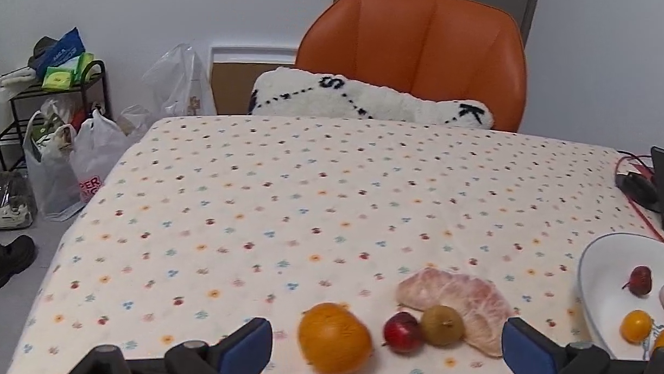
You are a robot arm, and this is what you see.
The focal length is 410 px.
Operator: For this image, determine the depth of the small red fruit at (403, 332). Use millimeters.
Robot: ~234 mm
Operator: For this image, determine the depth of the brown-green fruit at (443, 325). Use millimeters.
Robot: ~242 mm
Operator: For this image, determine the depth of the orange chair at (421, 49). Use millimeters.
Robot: ~802 mm
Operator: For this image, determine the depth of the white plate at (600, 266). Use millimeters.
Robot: ~305 mm
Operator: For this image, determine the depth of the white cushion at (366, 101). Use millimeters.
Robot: ~743 mm
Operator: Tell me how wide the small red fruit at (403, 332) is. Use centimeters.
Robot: ~2.3 cm
